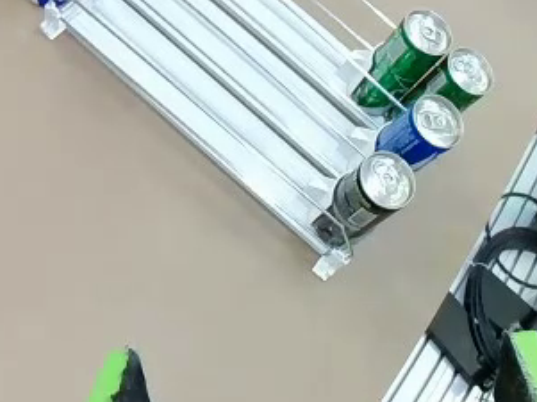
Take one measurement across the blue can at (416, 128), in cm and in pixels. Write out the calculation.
Physical size ≈ 4.9 cm
Opposite edges: (403, 113), (439, 155)
Apparent size = sqrt((439 - 403)^2 + (155 - 113)^2) = 55 px
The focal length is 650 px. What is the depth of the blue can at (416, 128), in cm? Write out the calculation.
Distance from the camera = focal length * physical size / apparent size = 650 * 4.9 / 55 = 57.9 cm
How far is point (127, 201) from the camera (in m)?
0.584
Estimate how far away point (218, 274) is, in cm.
58.7
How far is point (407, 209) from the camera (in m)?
0.679
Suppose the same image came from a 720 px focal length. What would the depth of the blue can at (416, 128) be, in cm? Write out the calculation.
Distance from the camera = focal length * physical size / apparent size = 720 * 4.9 / 55 = 64.1 cm
